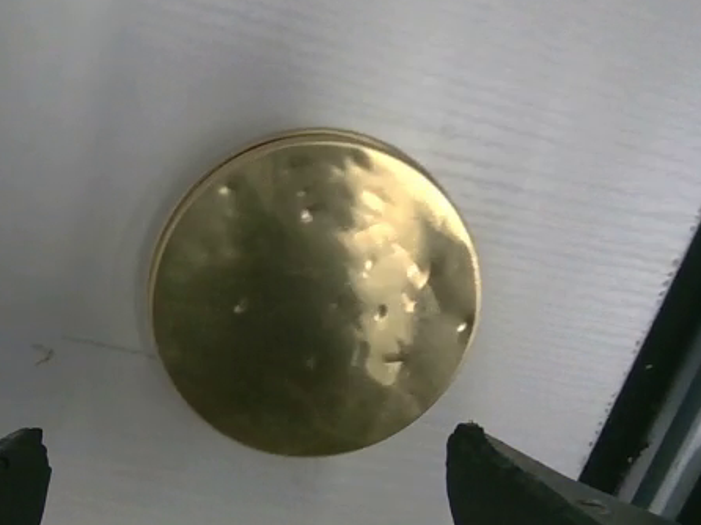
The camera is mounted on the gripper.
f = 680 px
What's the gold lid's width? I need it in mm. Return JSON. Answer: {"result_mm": 80}
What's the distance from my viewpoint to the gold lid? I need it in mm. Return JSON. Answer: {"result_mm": 165}
